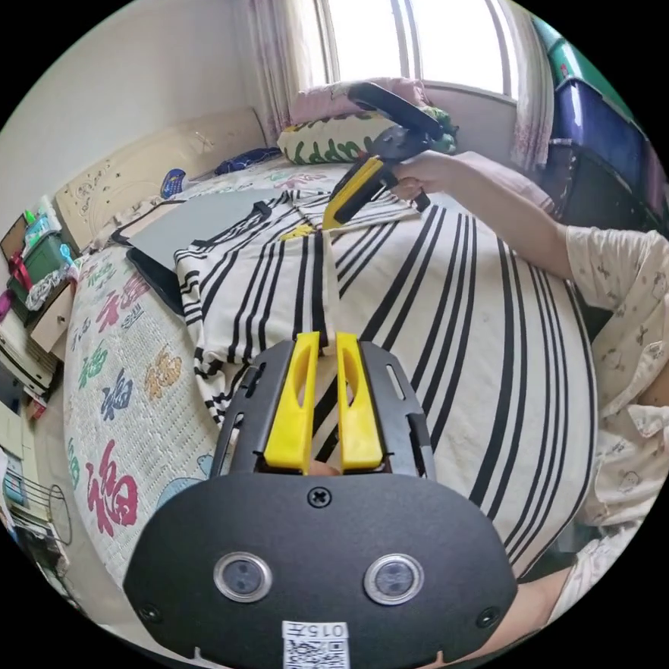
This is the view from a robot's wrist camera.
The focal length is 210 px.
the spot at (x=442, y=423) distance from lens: 16 centimetres
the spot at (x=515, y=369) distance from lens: 18 centimetres
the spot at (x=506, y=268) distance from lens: 27 centimetres
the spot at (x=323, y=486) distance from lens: 5 centimetres
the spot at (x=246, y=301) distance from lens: 27 centimetres
